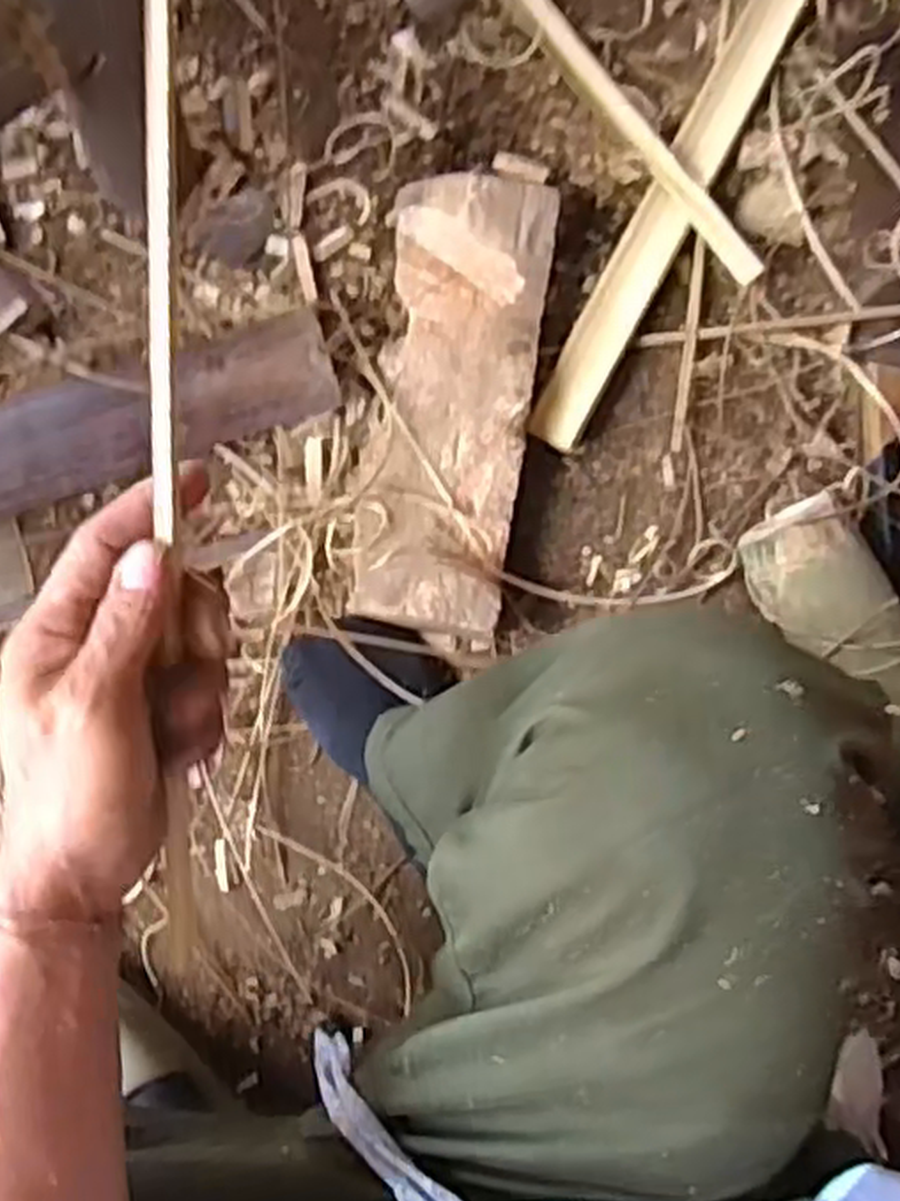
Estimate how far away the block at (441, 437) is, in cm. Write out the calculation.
Edge pixels: (518, 165), (447, 648)
True span ≈ 32.9 cm
Span in the image = √((518 − 447)² + (648 − 165)²) = 488 px
Focal length ≈ 1050 px
Distance = focal length × true span / span in the image = 1050 × 32.9 / 488 = 70.8 cm
